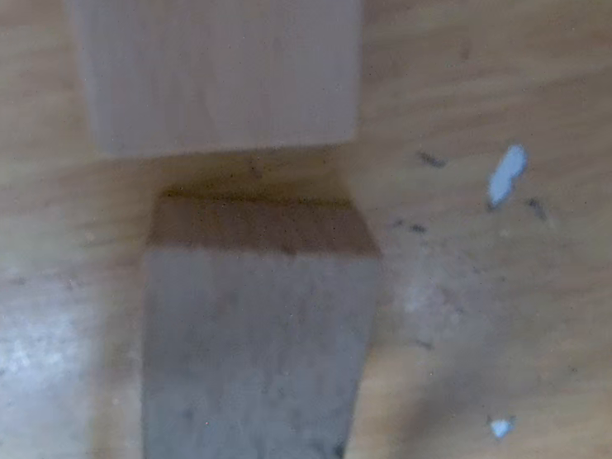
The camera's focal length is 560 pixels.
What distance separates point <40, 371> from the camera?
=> 0.083 m
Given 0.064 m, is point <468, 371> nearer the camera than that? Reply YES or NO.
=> NO
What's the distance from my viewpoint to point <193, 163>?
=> 0.074 m
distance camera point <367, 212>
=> 0.081 m
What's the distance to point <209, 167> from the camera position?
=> 0.074 m
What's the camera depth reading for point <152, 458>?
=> 0.070 m
